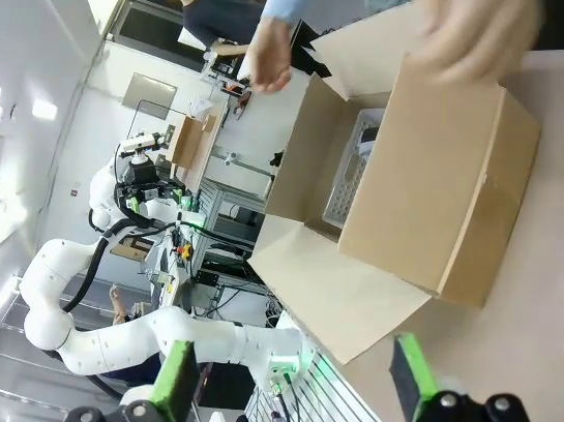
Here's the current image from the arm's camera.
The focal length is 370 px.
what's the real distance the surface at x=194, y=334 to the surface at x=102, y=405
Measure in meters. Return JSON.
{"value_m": 3.31}
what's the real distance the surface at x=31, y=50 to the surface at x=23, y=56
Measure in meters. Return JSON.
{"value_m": 0.18}
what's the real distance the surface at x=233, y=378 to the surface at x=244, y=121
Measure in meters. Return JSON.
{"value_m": 3.10}
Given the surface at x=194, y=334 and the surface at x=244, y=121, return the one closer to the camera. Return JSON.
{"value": "surface at x=194, y=334"}
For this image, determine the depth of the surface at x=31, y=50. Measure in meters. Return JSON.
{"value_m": 2.66}
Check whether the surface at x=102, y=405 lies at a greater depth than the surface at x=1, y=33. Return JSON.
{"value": true}
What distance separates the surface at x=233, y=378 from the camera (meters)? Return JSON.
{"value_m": 2.21}
